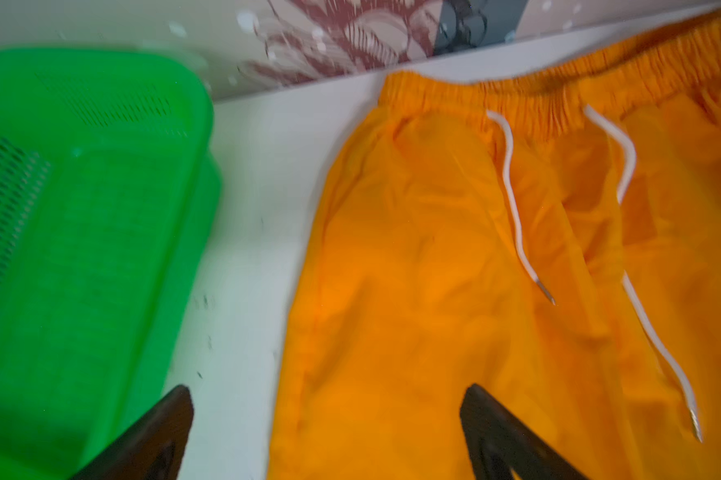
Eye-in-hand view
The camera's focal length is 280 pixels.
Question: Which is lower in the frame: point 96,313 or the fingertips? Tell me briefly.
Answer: In the frame, the fingertips appear lower than point 96,313.

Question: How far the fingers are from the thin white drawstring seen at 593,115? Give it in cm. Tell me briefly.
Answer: About 31.4 cm straight-line.

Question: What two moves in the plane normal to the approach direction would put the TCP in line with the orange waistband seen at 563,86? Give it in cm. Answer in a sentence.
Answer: Move 22.1 cm to the right and 9.2 cm up to align with the orange waistband seen at 563,86.

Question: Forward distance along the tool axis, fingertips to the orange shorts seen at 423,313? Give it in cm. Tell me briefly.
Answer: Something like 11.6 cm.

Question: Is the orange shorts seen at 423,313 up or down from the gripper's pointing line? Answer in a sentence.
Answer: For pointing at the orange shorts seen at 423,313, the required vertical shift in the end effector's frame is down.

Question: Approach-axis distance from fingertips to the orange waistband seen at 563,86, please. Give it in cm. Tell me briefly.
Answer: 22.0 cm forward.

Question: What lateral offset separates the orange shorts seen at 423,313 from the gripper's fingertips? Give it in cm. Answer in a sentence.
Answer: My estimate is 8.4 cm to the right.

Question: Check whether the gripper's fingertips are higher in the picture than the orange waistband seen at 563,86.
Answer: No.

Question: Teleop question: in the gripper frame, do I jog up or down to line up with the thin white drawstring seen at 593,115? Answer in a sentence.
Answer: In the end effector's frame, the vertical direction toward the thin white drawstring seen at 593,115 is up.

